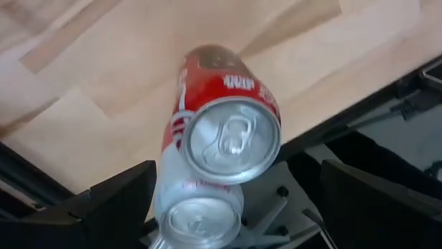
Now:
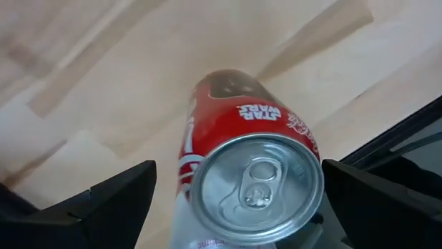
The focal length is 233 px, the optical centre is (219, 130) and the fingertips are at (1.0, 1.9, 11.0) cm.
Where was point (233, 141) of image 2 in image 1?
[217, 103]
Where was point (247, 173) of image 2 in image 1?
[225, 128]
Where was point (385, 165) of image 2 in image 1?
[339, 139]
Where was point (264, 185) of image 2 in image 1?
[237, 138]
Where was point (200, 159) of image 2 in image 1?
[191, 115]
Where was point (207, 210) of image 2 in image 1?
[193, 156]
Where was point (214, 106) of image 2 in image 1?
[203, 75]
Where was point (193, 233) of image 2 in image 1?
[181, 174]
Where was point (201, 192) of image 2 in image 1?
[190, 141]
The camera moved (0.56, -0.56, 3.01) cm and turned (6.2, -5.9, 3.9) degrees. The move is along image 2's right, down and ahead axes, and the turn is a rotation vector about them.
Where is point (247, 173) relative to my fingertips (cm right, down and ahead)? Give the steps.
Same point in image 1: (225, 128)
Lens distortion: small
Without the rotation = (225, 128) rotated by (-6.2, 5.9, -3.9) degrees = (250, 152)
Parallax in y = 152 - 173 = -21 px
Pixels from centre = 152 - 130 = 22 px
Depth = (focal length * move down - pixels from centre * move ahead) / parallax = (233 * (-0.56) - 22 * 3.01) / (-21) = (-130.48 - 66.22) / (-21) = -196.7 / (-21) = 9.4 cm
Right of the camera = (x - centre x) * depth / focal length = (247 - 219) * 9.4 / 233 = 1.1 cm
Down from the camera = (y - centre y) * depth / focal length = (173 - 130) * 9.4 / 233 = 1.7 cm
From the fingertips = (right, down, depth) - fingertips = (1.1, 1.7, 9.4) - (1.0, 1.9, 11.0) = (0.1, -0.2, -1.6) cm
Would closing now pinch that exact spot? yes
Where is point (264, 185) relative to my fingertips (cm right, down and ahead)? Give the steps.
Same point in image 1: (237, 138)
Lens distortion: small
Without the rotation = (237, 138) rotated by (-6.2, 5.9, -3.9) degrees = (263, 162)
Parallax in y = 162 - 185 = -23 px
Pixels from centre = 162 - 130 = 32 px
Depth = (focal length * move down - pixels from centre * move ahead) / parallax = (233 * (-0.56) - 32 * 3.01) / (-23) = (-130.48 - 96.32) / (-23) = -226.8 / (-23) = 9.9 cm
Right of the camera = (x - centre x) * depth / focal length = (264 - 219) * 9.9 / 233 = 1.9 cm
Down from the camera = (y - centre y) * depth / focal length = (185 - 130) * 9.9 / 233 = 2.3 cm
From the fingertips = (right, down, depth) - fingertips = (1.9, 2.3, 9.9) - (1.0, 1.9, 11.0) = (0.9, 0.4, -1.1) cm
Would closing now pinch that exact spot? yes
